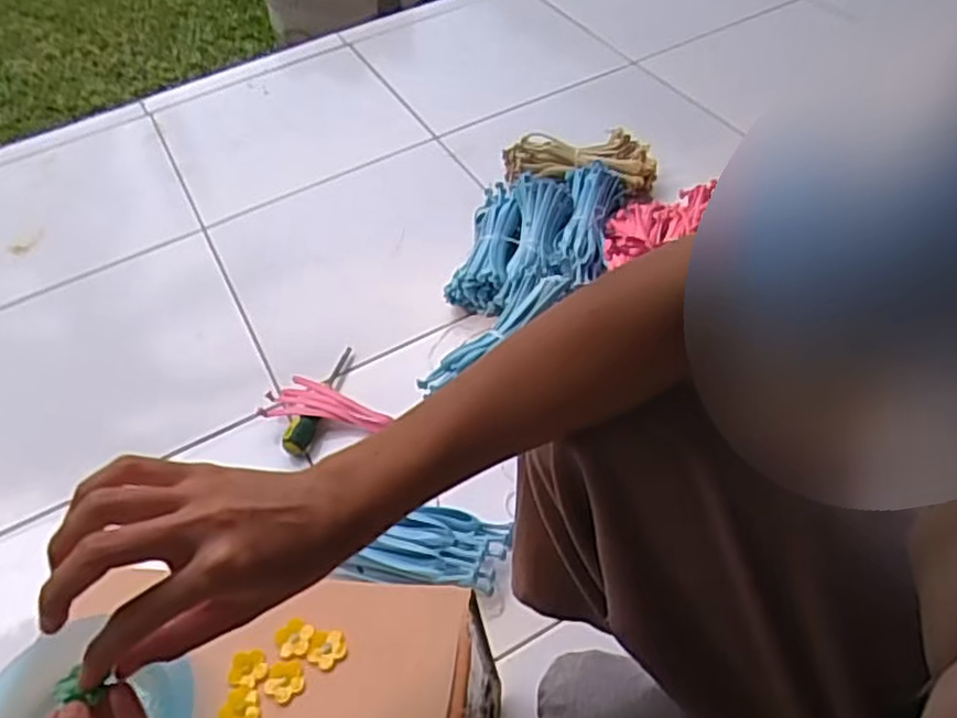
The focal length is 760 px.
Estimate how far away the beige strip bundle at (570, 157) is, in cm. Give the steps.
Edge pixels: (503, 151), (657, 172)
Real size ≈ 23.1 cm
Size in pixels = √((657 − 503)² + (172 − 151)²) = 155 px
Depth = focal length × real size ÷ size in pixels = 760 × 23.1 ÷ 155 = 113.3 cm
